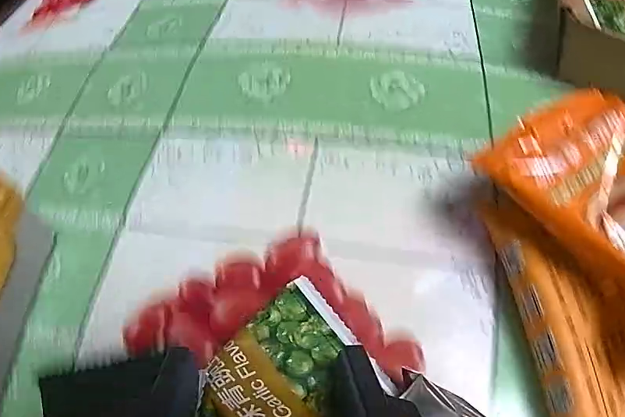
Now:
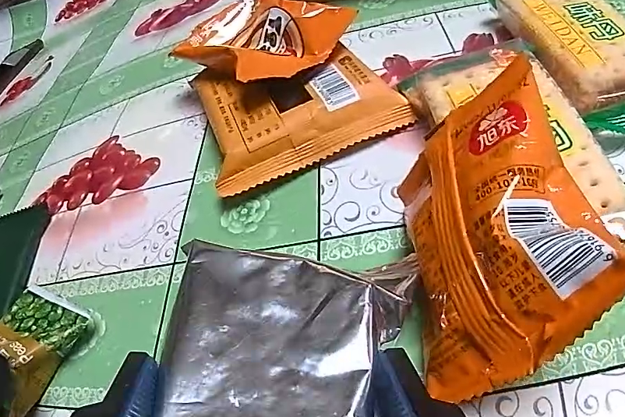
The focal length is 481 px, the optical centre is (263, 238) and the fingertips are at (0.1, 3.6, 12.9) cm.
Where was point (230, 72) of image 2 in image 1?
[594, 281]
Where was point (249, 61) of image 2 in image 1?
out of view
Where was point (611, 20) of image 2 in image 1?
out of view
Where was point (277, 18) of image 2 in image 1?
out of view
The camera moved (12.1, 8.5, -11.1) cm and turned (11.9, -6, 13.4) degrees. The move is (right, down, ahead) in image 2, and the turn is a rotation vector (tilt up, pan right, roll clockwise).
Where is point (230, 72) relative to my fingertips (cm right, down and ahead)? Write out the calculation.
Same point in image 1: (594, 281)
Lens distortion: too large to triangulate
Estimated depth: about 21.2 cm
Right of the camera: about -1.5 cm
Down from the camera: about -7.6 cm
From the fingertips = (right, down, depth) - fingertips = (-1.5, -7.6, 21.2) - (0.1, 3.6, 12.9) = (-1.6, -11.2, 8.3) cm
Between the fingers? no
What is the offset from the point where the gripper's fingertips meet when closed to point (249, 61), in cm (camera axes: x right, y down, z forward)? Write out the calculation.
Same point in image 1: out of view, so can't triangulate
Estimated depth: about 18.9 cm
Right of the camera: about -0.6 cm
Down from the camera: about -7.3 cm
From the fingertips = (right, down, depth) - fingertips = (-0.6, -7.3, 18.9) - (0.1, 3.6, 12.9) = (-0.7, -10.9, 6.0) cm
Between the fingers? no
